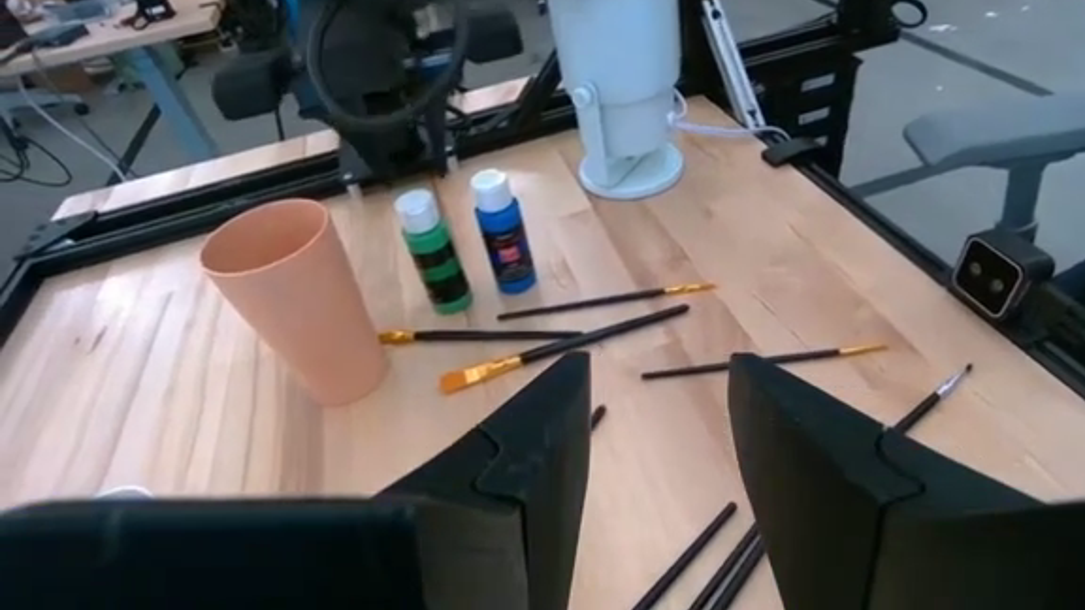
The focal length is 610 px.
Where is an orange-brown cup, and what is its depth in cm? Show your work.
Position in the image: (328, 332)
Endpoints: (250, 210), (346, 402)
Apparent size = √((346 - 250)² + (402 - 210)²) = 215 px
Real size ≈ 14.3 cm
Depth = focal length × real size / apparent size = 610 × 14.3 / 215 = 40.6 cm
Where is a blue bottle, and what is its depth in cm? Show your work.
Position in the image: (500, 219)
Endpoints: (485, 170), (521, 293)
Apparent size = √((521 - 485)² + (293 - 170)²) = 128 px
Real size ≈ 10.4 cm
Depth = focal length × real size / apparent size = 610 × 10.4 / 128 = 49.6 cm
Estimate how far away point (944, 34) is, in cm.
278.2
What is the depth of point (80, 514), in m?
0.04
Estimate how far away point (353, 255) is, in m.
0.57
